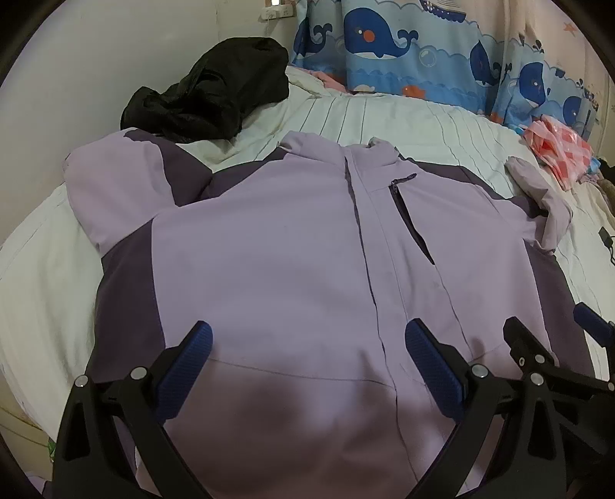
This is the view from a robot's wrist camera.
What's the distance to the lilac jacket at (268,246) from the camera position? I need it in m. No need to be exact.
0.20 m
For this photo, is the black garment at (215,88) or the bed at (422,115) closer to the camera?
The black garment
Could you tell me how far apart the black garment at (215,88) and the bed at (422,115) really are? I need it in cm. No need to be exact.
62 cm
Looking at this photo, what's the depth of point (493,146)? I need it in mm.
500 mm
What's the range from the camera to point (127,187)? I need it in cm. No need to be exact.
19 cm
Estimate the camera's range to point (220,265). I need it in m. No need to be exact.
0.18 m
